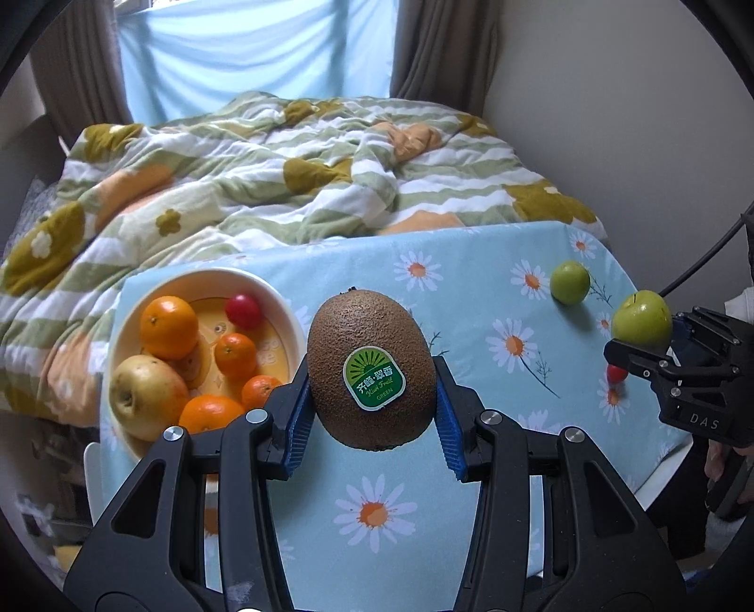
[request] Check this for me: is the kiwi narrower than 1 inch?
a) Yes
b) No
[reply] b)
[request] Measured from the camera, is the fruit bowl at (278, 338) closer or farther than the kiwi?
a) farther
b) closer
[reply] a)
